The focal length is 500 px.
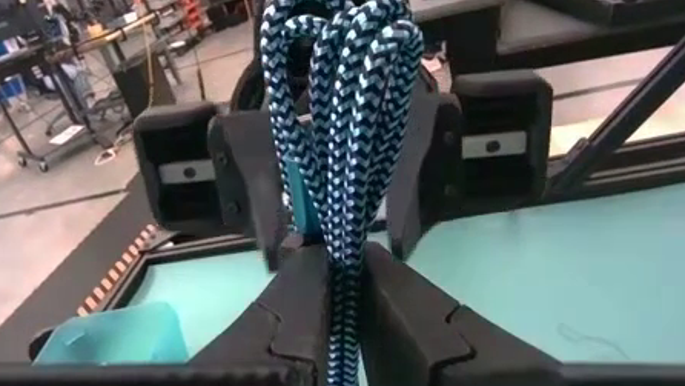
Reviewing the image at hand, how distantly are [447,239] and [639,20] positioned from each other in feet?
1.570

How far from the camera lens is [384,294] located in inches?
3.15

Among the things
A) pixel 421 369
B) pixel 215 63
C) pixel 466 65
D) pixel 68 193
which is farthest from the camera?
pixel 215 63

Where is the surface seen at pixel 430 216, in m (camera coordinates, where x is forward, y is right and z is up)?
(0.212, 0.036, -0.009)

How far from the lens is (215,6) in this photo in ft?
16.599

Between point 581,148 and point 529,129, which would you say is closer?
point 529,129

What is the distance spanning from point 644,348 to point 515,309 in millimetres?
90

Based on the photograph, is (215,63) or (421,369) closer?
(421,369)

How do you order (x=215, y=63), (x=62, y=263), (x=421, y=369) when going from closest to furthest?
(x=421, y=369), (x=62, y=263), (x=215, y=63)

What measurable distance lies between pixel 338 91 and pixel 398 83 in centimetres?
1.0

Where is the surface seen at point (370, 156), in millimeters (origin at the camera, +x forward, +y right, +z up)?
(89, 5, 7)

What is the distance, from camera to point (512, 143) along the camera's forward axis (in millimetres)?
228

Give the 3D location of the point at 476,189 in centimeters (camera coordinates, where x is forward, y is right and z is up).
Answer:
(23.6, 6.1, 0.2)

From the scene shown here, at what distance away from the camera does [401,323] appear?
7.0 cm

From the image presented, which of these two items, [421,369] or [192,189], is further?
[192,189]

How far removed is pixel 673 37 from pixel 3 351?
244.6 cm

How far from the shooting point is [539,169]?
23.0 centimetres

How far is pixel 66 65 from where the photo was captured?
3990 millimetres

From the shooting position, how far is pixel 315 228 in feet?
0.333

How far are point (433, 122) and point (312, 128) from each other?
11.9 cm

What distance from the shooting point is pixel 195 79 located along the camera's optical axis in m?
4.504

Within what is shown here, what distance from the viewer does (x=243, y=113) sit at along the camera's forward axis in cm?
20.8

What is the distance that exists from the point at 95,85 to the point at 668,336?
482.8 centimetres
